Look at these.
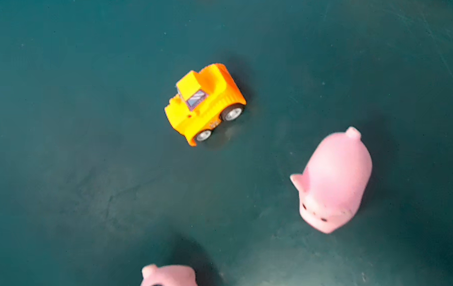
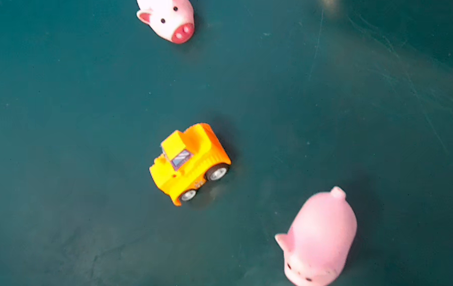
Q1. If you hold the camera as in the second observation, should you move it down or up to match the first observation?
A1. Down.

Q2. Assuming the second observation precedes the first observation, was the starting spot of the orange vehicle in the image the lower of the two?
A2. Yes.

